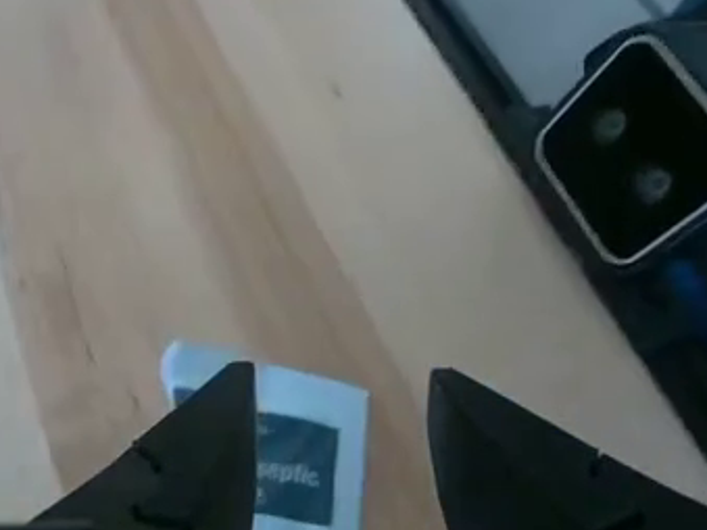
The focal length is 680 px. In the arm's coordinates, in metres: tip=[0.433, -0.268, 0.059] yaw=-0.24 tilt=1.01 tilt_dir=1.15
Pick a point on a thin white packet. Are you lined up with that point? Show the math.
Thin white packet: pixel (309, 405)
Where the gripper would land if lowered vertically: (299, 464)
Error right in the picture ≈ 0.002 m
Error up in the picture ≈ 0.013 m
Picture right, in the arm's axes = (cos(yaw), sin(yaw)) = (cos(-0.24), sin(-0.24)) = (0.971, -0.238)
Picture up, in the arm's axes = (-sin(yaw), cos(yaw)) = (0.238, 0.971)
Move = error right × picture right + error up × picture up = 0.002 × (0.971, -0.238) + 0.013 × (0.238, 0.971) = (0.005, 0.012) m
Target = tip + move = (0.433, -0.268) + (0.005, 0.012) = (0.438, -0.256) m
Distance to move = √(0.005² + 0.012²) = 0.013 m
Lined up (within 0.02 m)? 0.013 < 0.02, so yes
